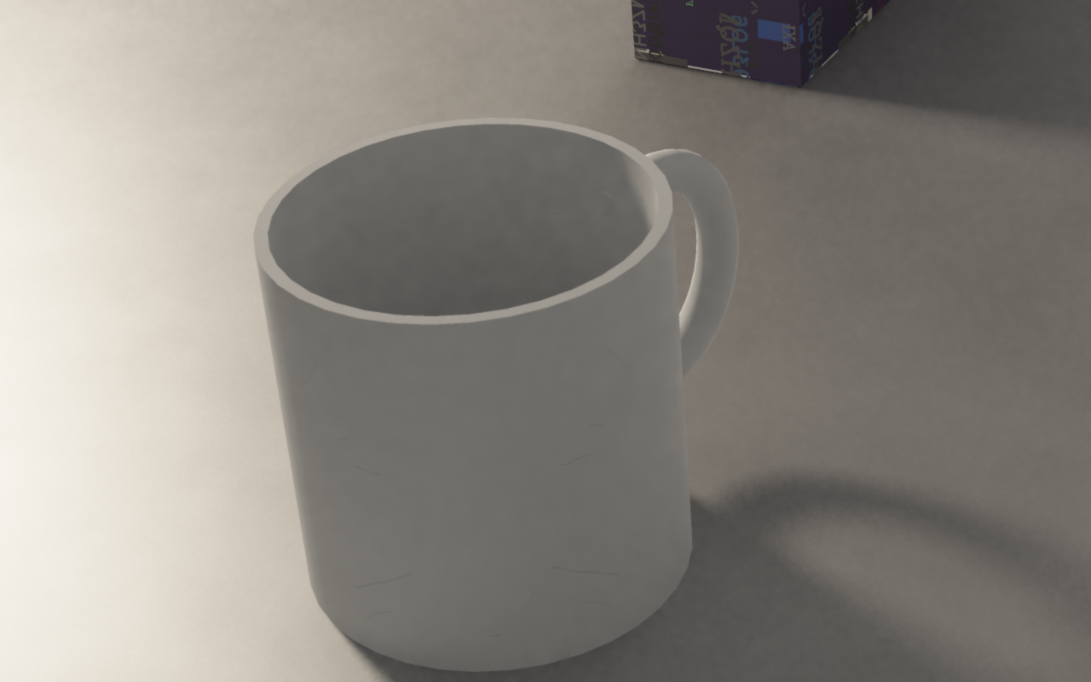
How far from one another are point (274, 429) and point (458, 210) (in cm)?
8.5

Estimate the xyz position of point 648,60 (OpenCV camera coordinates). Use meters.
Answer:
(0.032, -0.089, 0.744)

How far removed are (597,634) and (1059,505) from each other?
0.113 meters

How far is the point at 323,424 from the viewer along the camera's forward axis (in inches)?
18.88

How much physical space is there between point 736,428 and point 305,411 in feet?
0.418

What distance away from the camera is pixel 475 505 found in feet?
1.558

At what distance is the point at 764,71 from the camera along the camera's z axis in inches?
28.46

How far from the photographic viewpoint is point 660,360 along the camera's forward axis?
484 millimetres

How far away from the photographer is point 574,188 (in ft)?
1.720

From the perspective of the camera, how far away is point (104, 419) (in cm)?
59.3

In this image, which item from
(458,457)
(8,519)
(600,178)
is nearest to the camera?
(458,457)

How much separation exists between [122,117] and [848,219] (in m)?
0.239

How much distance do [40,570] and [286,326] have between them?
0.354ft

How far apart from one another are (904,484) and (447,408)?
0.131 m

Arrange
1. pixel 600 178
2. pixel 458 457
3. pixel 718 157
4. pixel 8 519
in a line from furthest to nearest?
pixel 718 157
pixel 8 519
pixel 600 178
pixel 458 457

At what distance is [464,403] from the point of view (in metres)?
0.462

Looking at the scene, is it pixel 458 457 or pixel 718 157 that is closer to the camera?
pixel 458 457

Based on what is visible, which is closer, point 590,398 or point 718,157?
point 590,398

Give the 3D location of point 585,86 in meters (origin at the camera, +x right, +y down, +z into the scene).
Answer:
(0.013, -0.079, 0.733)

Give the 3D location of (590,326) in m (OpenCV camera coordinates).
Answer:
(0.009, -0.003, 0.462)

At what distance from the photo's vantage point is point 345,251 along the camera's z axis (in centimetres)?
52.6

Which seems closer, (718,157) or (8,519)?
(8,519)

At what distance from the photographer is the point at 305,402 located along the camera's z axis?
0.482m
